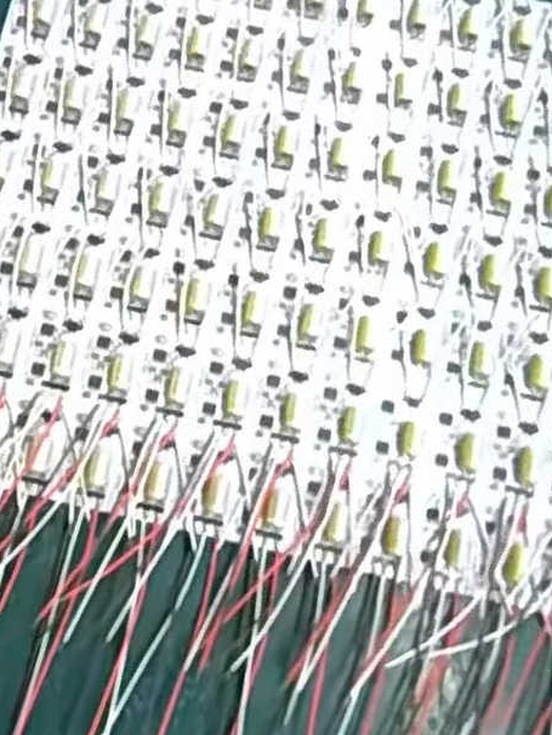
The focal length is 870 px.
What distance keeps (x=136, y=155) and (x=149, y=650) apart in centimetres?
18.4

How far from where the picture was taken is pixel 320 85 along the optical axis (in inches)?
13.98

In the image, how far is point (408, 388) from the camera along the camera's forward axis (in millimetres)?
353

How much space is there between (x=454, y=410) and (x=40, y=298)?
166mm

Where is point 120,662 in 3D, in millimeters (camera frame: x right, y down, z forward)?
(-56, 100, 333)

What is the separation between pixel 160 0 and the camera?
1.145 feet

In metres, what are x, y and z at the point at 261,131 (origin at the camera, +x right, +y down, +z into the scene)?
(-0.006, -0.098, 0.350)

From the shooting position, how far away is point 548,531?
356 mm

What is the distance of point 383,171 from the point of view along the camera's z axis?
35.3 cm

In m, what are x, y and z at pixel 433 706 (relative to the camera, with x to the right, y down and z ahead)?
(0.054, 0.115, 0.351)

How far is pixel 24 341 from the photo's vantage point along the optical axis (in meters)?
0.337

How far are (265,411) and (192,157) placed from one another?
0.346 feet

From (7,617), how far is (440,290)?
20.2cm

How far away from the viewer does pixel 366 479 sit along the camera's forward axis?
1.151ft

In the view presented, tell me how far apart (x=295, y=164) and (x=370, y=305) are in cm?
6.4

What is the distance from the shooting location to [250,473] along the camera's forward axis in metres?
0.344

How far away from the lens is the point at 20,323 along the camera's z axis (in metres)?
0.337

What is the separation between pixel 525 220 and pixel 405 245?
2.02 inches
